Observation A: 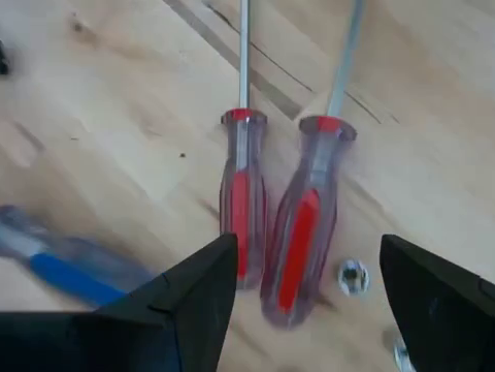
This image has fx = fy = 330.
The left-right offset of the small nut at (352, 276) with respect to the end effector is 26 millimetres to the right.
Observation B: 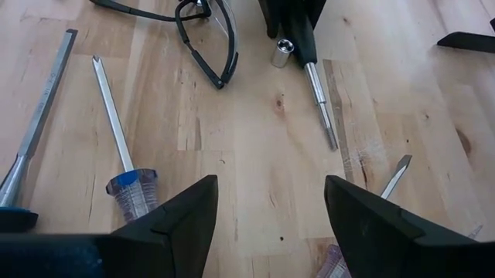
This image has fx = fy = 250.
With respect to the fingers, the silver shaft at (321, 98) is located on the right.
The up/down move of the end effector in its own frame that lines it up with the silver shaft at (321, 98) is 13 millimetres up.
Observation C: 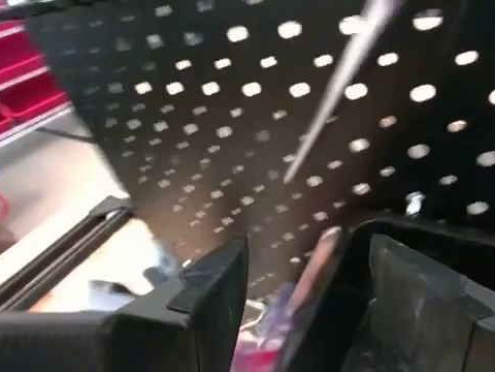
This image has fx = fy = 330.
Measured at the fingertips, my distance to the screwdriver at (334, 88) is 61 millimetres.
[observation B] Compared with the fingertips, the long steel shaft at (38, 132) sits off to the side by 154 millimetres to the left.
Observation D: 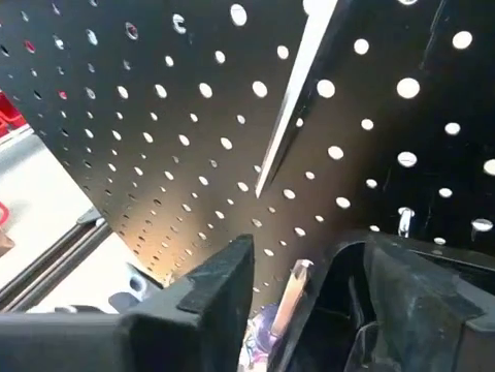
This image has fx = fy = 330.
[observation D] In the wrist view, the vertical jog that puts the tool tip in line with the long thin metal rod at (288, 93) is 47 millimetres up.
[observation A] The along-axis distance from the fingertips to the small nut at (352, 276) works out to 44 millimetres.
